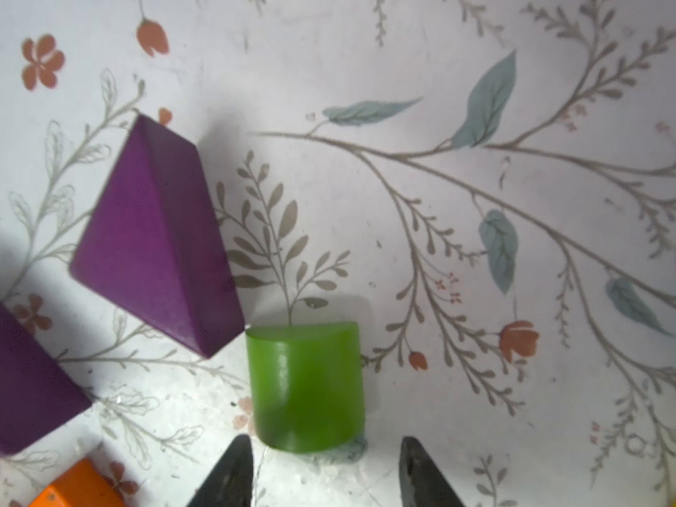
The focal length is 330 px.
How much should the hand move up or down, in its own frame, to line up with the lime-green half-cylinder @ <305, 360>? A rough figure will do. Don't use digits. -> three centimetres up
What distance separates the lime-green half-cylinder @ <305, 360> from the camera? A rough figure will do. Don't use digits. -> nine centimetres
